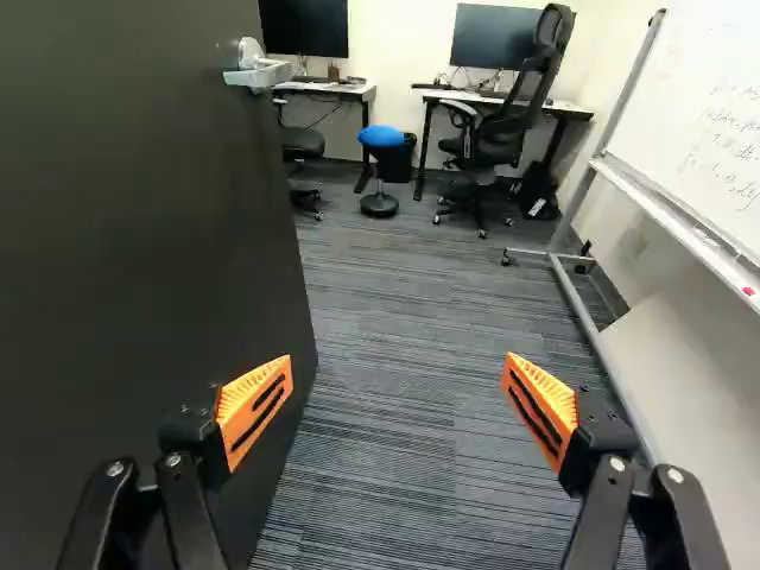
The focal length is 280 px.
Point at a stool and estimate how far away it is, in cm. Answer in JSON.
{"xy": [380, 135], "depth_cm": 182.8}
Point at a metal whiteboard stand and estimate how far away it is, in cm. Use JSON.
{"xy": [549, 252], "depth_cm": 175.9}
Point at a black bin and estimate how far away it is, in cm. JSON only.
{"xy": [403, 164], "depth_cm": 268.8}
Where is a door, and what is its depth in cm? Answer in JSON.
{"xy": [132, 238], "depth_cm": 29.3}
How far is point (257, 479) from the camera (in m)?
0.70
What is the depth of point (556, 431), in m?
0.12
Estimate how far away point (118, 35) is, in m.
0.25
